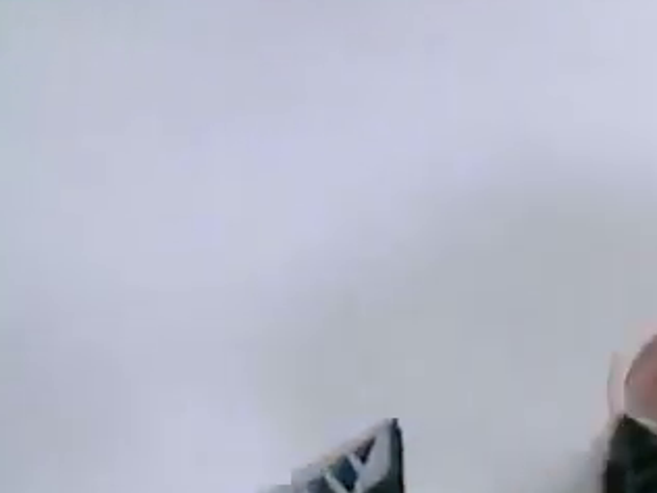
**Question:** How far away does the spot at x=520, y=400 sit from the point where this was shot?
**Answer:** 32.8 centimeters

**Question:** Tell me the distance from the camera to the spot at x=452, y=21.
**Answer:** 40.1 centimeters

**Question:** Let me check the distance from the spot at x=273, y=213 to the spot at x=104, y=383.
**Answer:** 9.3 centimeters

